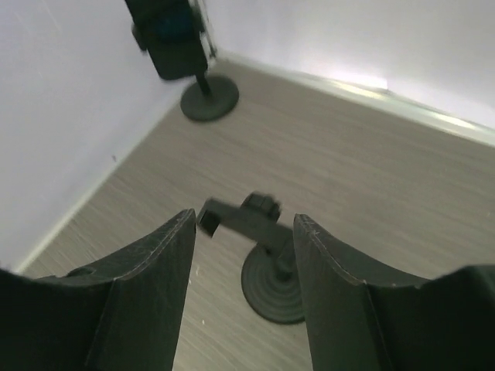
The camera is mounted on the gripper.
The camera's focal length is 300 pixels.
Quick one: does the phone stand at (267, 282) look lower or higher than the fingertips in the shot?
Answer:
Lower
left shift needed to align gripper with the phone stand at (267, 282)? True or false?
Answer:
False
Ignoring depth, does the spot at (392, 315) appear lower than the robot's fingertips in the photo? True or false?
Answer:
True
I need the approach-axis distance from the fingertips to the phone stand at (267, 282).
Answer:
6 centimeters
